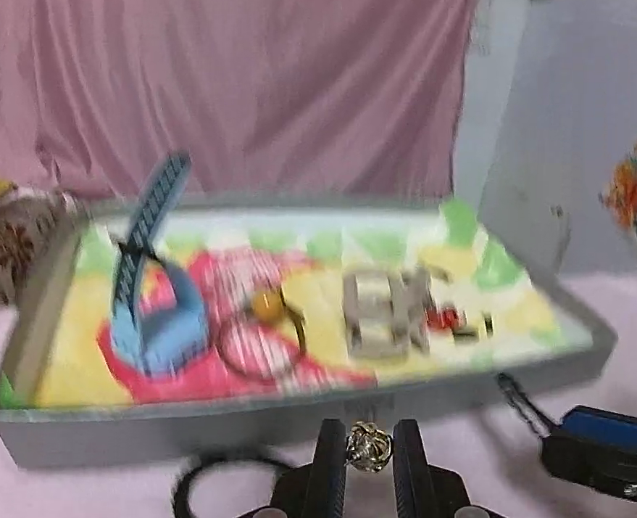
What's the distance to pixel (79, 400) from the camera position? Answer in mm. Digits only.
190

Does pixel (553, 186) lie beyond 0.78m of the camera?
yes

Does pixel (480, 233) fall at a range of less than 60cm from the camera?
yes

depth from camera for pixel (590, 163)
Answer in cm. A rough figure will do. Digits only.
109

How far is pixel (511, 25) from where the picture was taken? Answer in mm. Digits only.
1290

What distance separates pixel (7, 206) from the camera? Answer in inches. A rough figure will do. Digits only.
29

